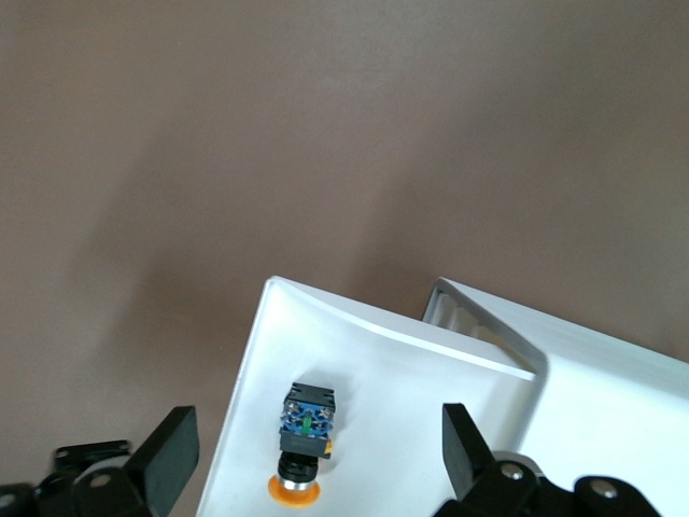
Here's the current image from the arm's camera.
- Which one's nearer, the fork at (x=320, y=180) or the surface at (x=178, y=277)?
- Fork not found.
